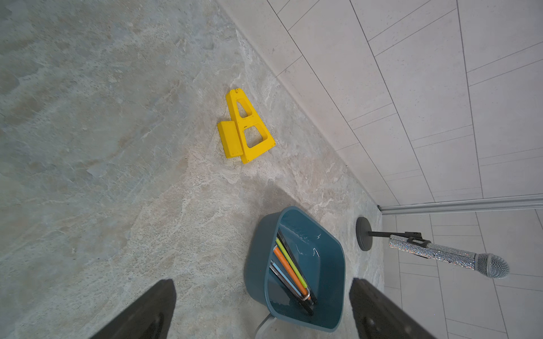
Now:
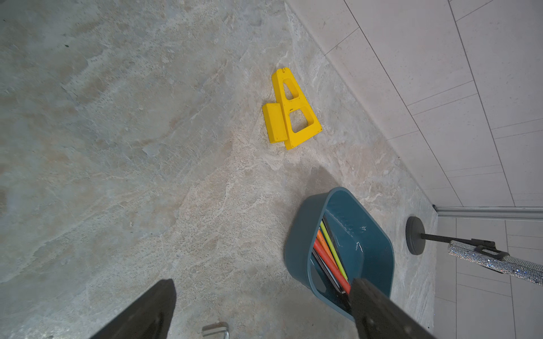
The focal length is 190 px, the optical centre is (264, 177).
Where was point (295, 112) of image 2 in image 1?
[249, 129]
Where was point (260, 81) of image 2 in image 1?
[215, 100]
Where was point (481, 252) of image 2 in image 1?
[412, 242]
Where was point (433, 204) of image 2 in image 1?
[377, 205]
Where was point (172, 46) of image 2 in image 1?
[120, 66]
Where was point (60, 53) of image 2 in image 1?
out of view
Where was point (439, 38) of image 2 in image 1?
[363, 69]
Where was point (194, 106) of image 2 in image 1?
[146, 125]
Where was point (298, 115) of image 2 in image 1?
[253, 131]
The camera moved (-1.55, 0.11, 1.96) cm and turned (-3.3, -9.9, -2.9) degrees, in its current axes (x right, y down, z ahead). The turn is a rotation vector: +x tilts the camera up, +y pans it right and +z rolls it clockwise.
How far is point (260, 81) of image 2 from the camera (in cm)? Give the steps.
Same point in image 1: (215, 100)
Lens distortion: small
Without the rotation = (215, 100) rotated by (3.3, 9.9, 2.9) degrees = (252, 88)
Shift in x = 252 - 260 = -8 px, too small to triangulate
Depth by eye ≈ 31.6 cm
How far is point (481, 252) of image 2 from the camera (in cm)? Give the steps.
Same point in image 1: (412, 242)
Lens distortion: small
Without the rotation = (412, 242) rotated by (3.3, 9.9, 2.9) degrees = (465, 249)
Shift in x = 465 - 481 = -16 px
Pixels from centre = 465 - 264 = 201 px
Depth = (focal length * move right - pixels from centre * move ahead) / shift = (190 * (-1.55) - 201 * 1.96) / (-16) = (-294.5 - 393.96) / (-16) = -688.46 / (-16) = 43.0 cm
